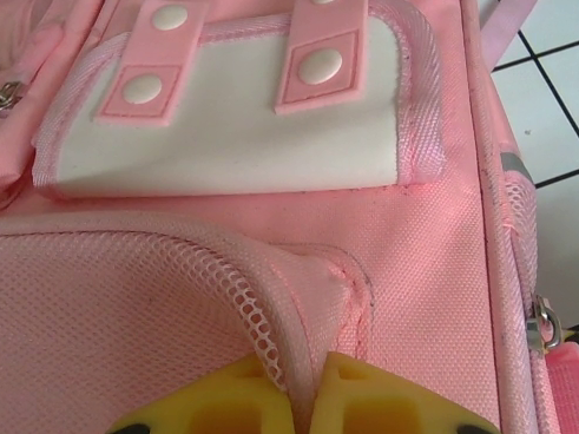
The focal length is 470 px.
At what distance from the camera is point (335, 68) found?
138 millimetres

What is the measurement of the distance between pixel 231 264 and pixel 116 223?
0.096 ft

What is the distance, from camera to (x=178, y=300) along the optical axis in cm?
9.5

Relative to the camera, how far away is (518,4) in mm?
387

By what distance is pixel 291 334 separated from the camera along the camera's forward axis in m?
0.078

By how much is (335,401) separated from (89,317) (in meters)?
0.059

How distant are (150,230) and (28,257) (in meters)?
0.030

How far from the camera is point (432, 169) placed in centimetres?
12.3

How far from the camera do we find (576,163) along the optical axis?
347mm

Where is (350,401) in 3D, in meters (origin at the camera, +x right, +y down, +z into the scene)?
(0.009, 0.028, 0.072)

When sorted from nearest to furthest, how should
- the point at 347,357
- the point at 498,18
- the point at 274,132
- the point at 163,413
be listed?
the point at 163,413 < the point at 347,357 < the point at 274,132 < the point at 498,18

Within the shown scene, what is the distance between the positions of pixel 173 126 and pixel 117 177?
0.90 inches

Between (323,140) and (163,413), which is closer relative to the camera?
(163,413)

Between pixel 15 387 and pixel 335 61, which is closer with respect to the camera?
pixel 15 387

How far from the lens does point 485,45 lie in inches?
14.83

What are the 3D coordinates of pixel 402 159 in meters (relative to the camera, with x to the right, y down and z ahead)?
(0.030, -0.015, 0.124)

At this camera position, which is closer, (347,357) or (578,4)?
(347,357)

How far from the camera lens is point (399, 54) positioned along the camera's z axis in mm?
138

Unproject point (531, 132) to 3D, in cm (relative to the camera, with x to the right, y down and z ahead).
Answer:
(18.5, -6.5, 35.4)

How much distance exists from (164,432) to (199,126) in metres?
0.096

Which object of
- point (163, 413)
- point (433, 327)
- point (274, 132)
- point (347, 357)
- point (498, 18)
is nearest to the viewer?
point (163, 413)

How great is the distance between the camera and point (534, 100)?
1.187ft

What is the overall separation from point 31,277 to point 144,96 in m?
0.071
